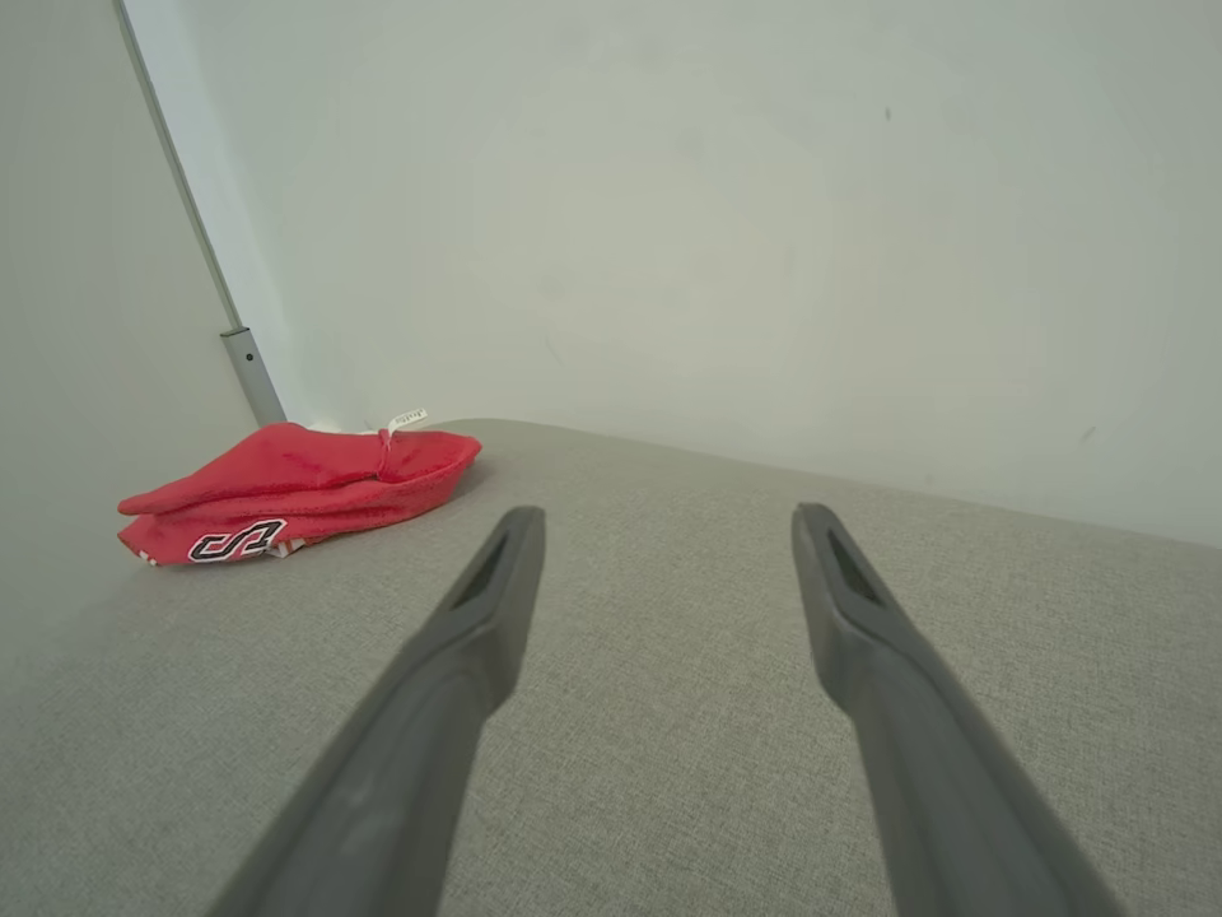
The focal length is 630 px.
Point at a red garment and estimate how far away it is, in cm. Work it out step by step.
Pixel: (302, 485)
Edges: (120, 537), (459, 435)
Size in the image = √((459 − 120)² + (537 − 435)²) = 354 px
Physical size ≈ 25.0 cm
Distance from the camera = focal length × physical size / size in the image = 630 × 25.0 / 354 = 44.5 cm
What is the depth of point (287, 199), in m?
0.902
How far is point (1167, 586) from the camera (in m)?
0.319
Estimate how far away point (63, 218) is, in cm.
77.0
